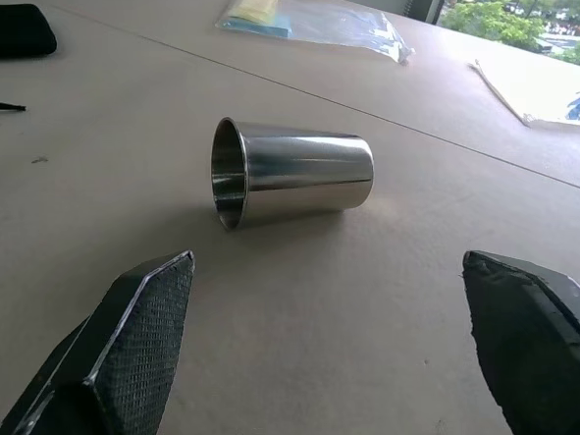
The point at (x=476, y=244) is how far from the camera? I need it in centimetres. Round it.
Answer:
22cm
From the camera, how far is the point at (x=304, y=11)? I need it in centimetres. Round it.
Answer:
53cm
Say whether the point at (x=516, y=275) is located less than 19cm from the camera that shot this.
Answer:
Yes
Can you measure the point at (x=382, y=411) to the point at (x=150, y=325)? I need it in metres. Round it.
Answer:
0.10m
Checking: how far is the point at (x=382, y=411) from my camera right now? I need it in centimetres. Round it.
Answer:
14cm
